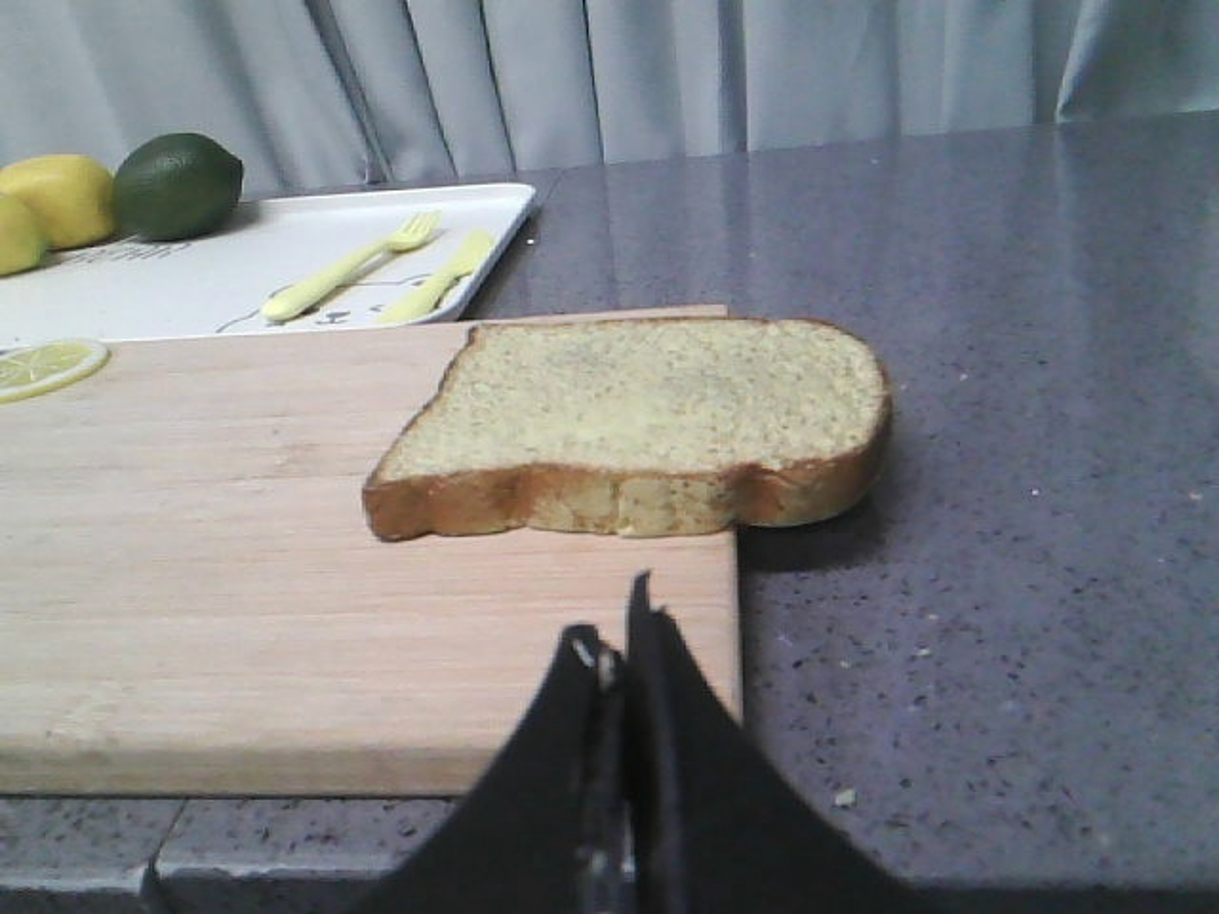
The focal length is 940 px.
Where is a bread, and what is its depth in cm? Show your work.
Position in the image: (658, 427)
Opposite edges: (403, 431), (889, 424)
Size in pixels = sqrt((889 - 403)^2 + (431 - 424)^2) = 486 px
Physical size: about 13.8 cm
Depth = focal length * physical size / size in pixels = 940 * 13.8 / 486 = 26.7 cm
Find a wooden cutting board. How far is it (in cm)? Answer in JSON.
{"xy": [214, 633], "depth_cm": 22.9}
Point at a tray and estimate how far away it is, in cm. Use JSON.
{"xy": [204, 286], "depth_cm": 52.9}
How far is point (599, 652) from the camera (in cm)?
10.2
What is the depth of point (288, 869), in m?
0.18
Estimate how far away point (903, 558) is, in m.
0.25
